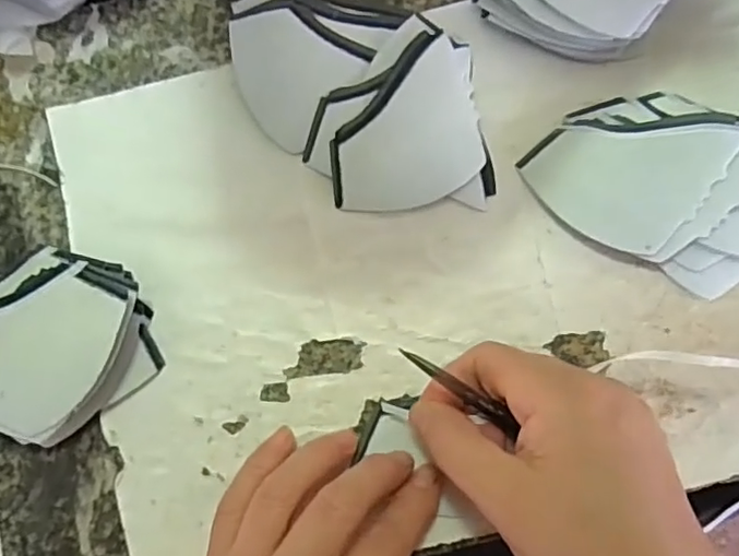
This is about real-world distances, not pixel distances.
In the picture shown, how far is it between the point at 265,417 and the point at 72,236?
129 mm

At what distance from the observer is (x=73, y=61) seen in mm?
321

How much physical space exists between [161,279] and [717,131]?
0.266 meters

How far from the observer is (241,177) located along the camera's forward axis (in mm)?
313

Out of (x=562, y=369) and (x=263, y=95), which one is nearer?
(x=562, y=369)

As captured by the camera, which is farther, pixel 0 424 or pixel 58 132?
pixel 58 132

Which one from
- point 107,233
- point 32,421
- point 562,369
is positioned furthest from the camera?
point 107,233

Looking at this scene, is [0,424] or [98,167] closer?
[0,424]

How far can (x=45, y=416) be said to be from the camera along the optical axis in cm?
27.7

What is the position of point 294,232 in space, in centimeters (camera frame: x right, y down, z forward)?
(-3.6, -2.2, 31.0)

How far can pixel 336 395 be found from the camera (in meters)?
0.302

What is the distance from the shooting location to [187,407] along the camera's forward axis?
30.1 cm

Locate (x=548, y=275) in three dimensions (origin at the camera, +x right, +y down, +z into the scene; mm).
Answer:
(86, -1, 309)

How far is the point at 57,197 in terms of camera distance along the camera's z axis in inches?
12.31

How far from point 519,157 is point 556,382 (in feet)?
0.409

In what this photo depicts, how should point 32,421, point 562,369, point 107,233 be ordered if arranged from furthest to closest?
point 107,233
point 32,421
point 562,369

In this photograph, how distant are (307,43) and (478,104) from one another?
8.9 cm

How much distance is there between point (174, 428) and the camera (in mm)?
300

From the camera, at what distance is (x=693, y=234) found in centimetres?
29.7

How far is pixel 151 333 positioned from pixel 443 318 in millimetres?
139

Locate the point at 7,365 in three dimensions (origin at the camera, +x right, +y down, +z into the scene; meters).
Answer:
(-0.158, 0.038, 0.278)

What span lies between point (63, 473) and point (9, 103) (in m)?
0.183

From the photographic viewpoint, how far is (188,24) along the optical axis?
0.323 metres
